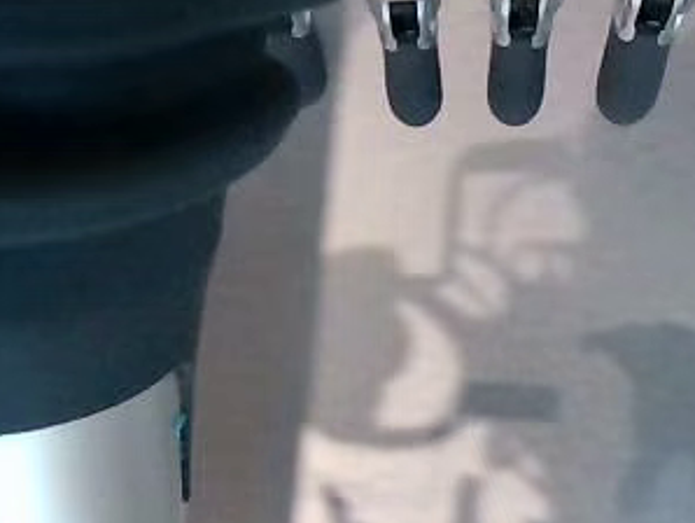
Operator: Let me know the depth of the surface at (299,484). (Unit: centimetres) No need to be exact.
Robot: 56
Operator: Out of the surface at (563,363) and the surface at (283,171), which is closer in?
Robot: surface at (563,363)
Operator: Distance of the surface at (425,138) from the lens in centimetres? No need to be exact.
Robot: 54
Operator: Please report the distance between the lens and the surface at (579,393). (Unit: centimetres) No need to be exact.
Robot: 49
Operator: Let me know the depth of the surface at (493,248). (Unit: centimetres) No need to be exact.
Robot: 52
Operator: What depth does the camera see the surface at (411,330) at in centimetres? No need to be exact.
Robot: 54
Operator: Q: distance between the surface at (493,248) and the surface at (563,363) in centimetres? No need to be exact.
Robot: 9
